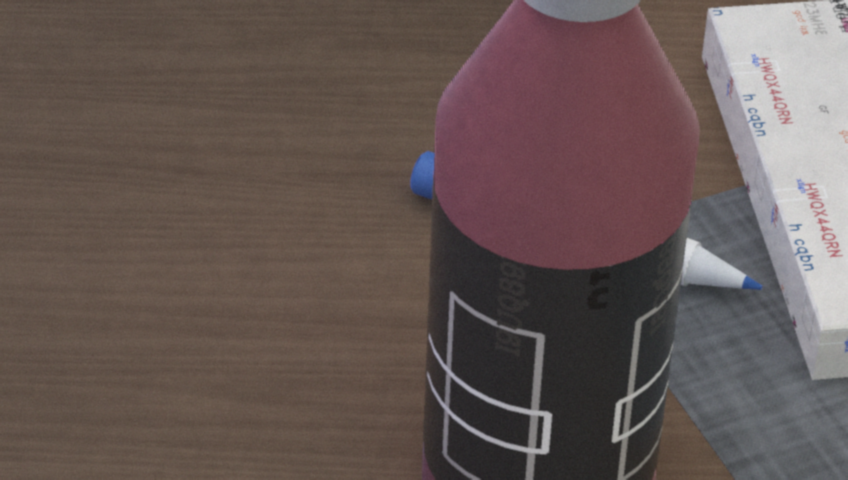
> how far away is pixel <579, 244> from the camera in this shot
Give it in cm. A rough figure will do. Spell it out.
Sixty centimetres
> how far away is pixel <510, 208> from the camera in this shot
Give it in cm. A rough figure will do. Spell it out.
Sixty centimetres
> how far away is pixel <628, 170> from the camera in this shot
Give it in cm. A rough figure will do. Spell it out.
Sixty centimetres
> how far away is pixel <698, 52> from the camera in this shot
Give it in cm. A rough figure will do. Spell it out.
Eighty-four centimetres
> how far away is pixel <690, 84> from the camera in this shot
Give it in cm. A rough figure will do. Spell it out.
Eighty-three centimetres
